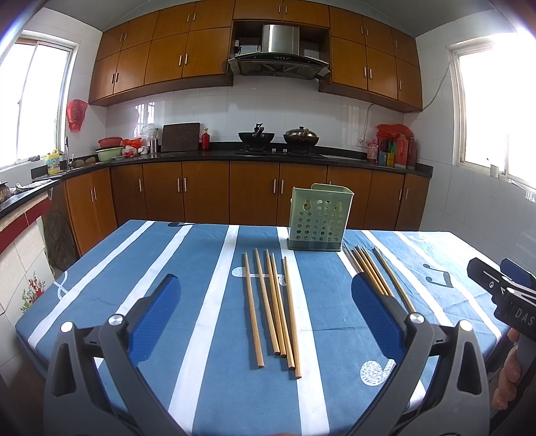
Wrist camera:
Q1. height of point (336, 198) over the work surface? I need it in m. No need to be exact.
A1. around 0.13 meters

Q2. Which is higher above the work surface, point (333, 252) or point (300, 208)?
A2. point (300, 208)

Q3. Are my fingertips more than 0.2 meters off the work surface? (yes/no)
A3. no

